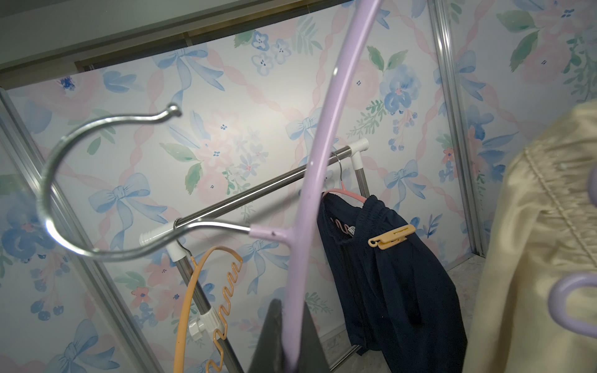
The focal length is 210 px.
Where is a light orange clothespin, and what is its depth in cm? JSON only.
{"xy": [392, 237], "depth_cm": 31.0}
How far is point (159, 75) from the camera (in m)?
0.549
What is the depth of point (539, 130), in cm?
56.6
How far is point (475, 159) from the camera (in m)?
0.746
